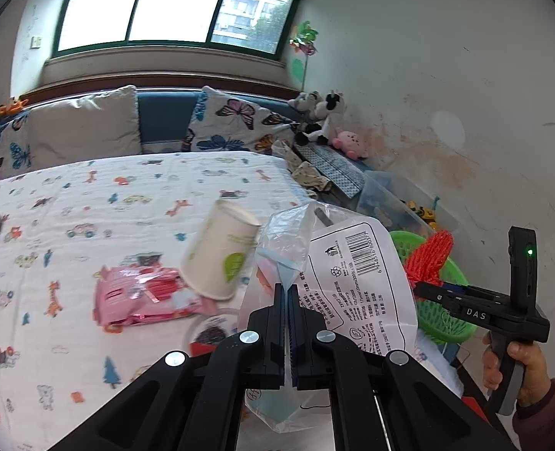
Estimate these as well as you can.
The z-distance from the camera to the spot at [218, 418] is 42 millimeters.
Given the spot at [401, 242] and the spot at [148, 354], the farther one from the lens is the spot at [401, 242].
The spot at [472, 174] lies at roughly 731 millimeters from the camera.
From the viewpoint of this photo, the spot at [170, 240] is 297 millimeters away.
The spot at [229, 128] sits 1092 millimeters from the camera.
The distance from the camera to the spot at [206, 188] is 419 millimeters.
